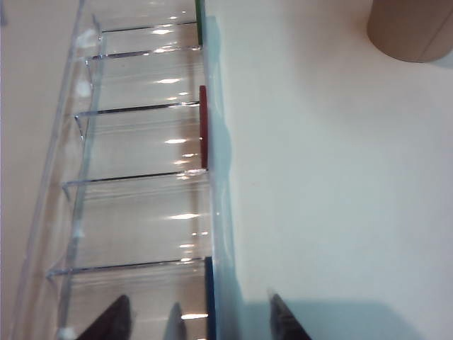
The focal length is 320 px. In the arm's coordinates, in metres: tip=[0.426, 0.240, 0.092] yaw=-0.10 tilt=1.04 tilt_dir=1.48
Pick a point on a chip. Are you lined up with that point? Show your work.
Chip: at (210, 298)
Going straight down, the gripper lands at: (210, 308)
Error right in the picture ≈ 0.000 m
Error up in the picture ≈ 0.004 m
Picture right, in the arm's axes = (cos(yaw), sin(yaw)) = (cos(-0.10), sin(-0.10)) = (0.995, -0.100)
Picture up, in the arm's axes = (-sin(yaw), cos(yaw)) = (0.100, 0.995)
Move = error right × picture right + error up × picture up = 0.000 × (0.995, -0.100) + 0.004 × (0.100, 0.995) = (0.000, 0.004) m
Target = tip + move = (0.426, 0.240) + (0.000, 0.004) = (0.426, 0.244) m
Distance to move = √(0.000² + 0.004²) = 0.004 m
Lined up (within 0.02 m)? 0.004 < 0.02, so yes
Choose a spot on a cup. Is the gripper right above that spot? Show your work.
Cup: at (410, 29)
Going straight down, the gripper lands at: (210, 308)
Error right in the picture ≈ 0.105 m
Error up in the picture ≈ 0.143 m
Picture right, in the arm's axes = (cos(yaw), sin(yaw)) = (cos(-0.10), sin(-0.10)) = (0.995, -0.100)
Picture up, in the arm's axes = (-sin(yaw), cos(yaw)) = (0.100, 0.995)
Move = error right × picture right + error up × picture up = 0.105 × (0.995, -0.100) + 0.143 × (0.100, 0.995) = (0.119, 0.132) m
Target = tip + move = (0.426, 0.240) + (0.119, 0.132) = (0.545, 0.372) m
Distance to move = √(0.119² + 0.132²) = 0.178 m
Lined up (within 0.02 m)? 0.178 ≥ 0.02, so no
